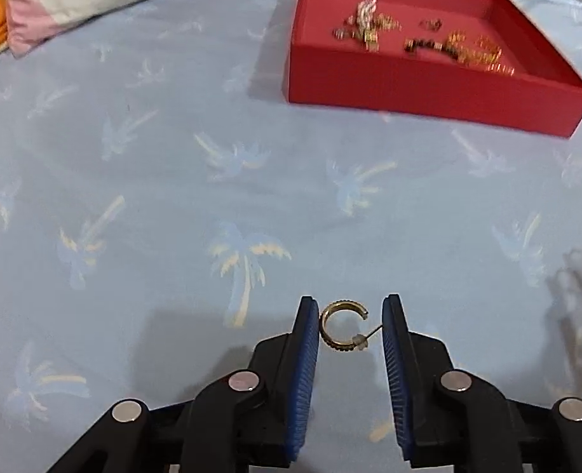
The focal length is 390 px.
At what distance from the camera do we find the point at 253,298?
7.06 inches

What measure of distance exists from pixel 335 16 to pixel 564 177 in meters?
0.279

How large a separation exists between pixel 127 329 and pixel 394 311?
0.412 feet

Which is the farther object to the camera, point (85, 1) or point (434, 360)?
point (85, 1)

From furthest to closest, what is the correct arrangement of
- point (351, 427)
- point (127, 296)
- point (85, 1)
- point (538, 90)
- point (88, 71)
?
1. point (85, 1)
2. point (88, 71)
3. point (538, 90)
4. point (127, 296)
5. point (351, 427)

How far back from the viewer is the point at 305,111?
0.262m

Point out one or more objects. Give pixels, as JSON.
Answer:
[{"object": "small gold C-shaped hoop earring", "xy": [342, 324]}]

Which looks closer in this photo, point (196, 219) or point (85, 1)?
point (196, 219)

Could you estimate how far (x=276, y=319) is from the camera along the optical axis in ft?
0.571

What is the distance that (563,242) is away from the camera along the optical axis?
19.9cm

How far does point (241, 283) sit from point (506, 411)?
140 mm

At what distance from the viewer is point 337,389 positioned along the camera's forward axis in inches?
6.11

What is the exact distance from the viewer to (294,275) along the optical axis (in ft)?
0.615

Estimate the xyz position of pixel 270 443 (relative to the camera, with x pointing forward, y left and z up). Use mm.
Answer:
(65, 5, -38)

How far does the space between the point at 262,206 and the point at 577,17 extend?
0.542 metres

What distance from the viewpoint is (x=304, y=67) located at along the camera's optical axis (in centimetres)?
24.2

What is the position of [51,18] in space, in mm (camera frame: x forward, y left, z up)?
(326, 279, 230)

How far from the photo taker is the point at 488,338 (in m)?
0.167
